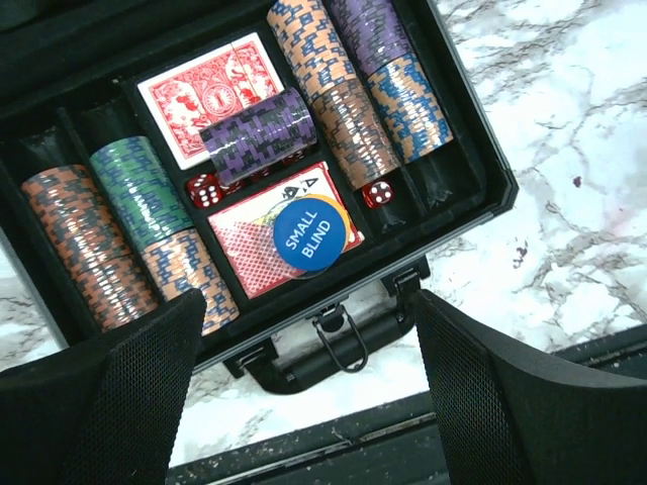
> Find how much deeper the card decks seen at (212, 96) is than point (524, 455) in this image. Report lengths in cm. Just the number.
20.5
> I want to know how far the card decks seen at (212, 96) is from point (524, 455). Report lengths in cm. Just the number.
27.4
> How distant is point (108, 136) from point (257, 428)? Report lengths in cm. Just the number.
24.6
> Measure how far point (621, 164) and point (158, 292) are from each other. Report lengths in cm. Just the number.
39.8
